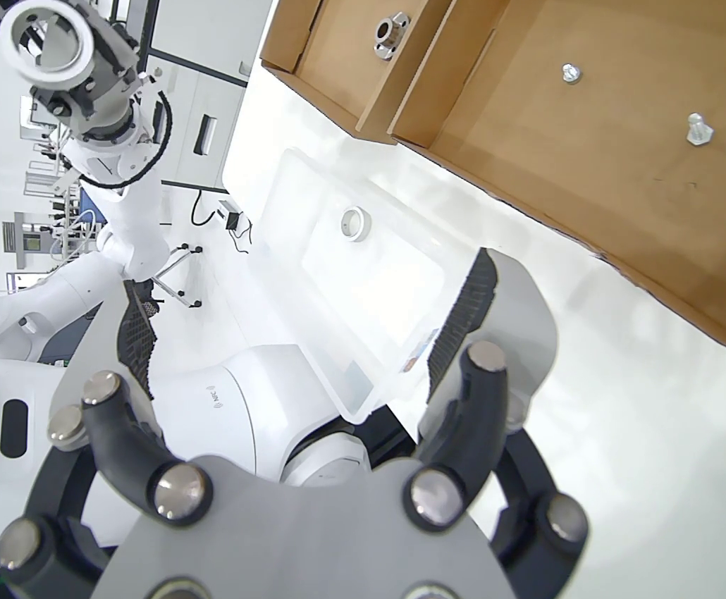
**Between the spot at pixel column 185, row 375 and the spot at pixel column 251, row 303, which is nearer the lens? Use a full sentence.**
Comparing the spot at pixel column 251, row 303 with the spot at pixel column 185, row 375, the nearer to the camera is the spot at pixel column 185, row 375.

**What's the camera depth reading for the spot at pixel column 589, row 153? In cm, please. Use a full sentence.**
The spot at pixel column 589, row 153 is at a depth of 28.6 cm.

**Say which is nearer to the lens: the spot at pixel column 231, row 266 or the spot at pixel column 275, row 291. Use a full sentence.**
Weighing the spot at pixel column 231, row 266 against the spot at pixel column 275, row 291 for camera distance, the nearer is the spot at pixel column 275, row 291.

